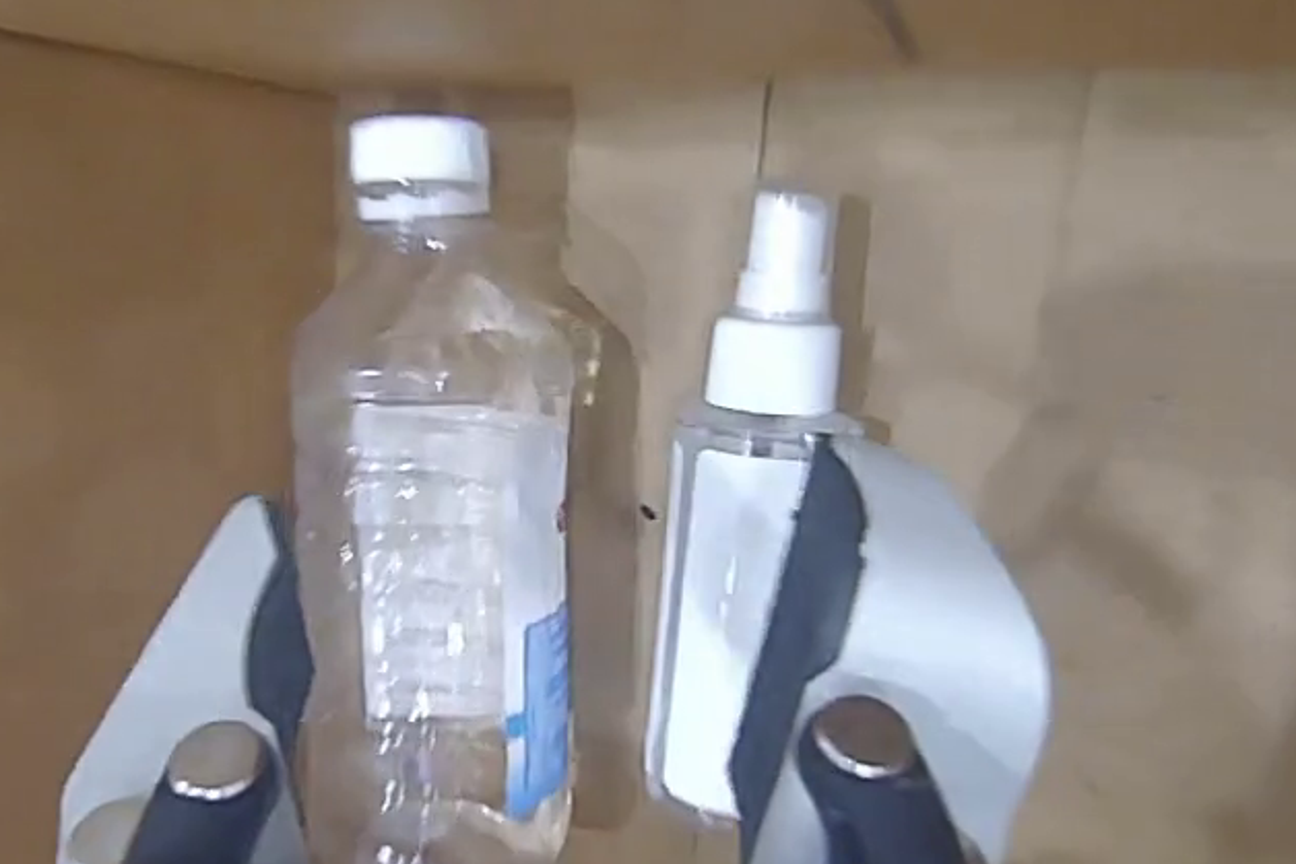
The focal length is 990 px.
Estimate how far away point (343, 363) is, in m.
0.210
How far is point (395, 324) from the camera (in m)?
0.209
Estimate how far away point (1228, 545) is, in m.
0.194
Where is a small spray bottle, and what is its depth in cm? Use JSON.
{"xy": [772, 378], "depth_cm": 20.0}
